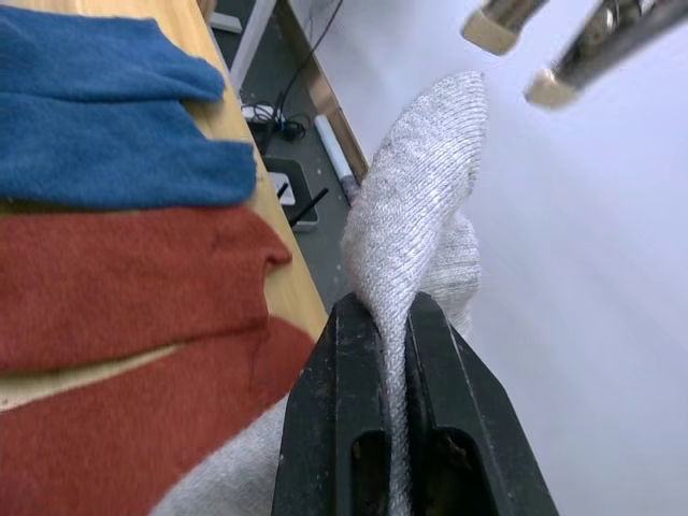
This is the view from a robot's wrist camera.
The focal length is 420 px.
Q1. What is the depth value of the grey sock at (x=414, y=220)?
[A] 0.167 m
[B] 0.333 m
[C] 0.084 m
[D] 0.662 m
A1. C

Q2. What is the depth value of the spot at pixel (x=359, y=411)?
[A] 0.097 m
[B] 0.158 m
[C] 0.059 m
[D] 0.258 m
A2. C

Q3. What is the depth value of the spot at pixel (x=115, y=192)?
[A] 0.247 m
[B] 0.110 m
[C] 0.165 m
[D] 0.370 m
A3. A

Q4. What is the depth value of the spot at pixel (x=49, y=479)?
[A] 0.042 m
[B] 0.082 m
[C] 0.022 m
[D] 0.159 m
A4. D

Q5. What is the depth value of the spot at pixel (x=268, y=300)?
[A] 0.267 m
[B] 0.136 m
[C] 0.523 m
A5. A

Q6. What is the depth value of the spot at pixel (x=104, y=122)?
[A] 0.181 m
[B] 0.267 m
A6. B

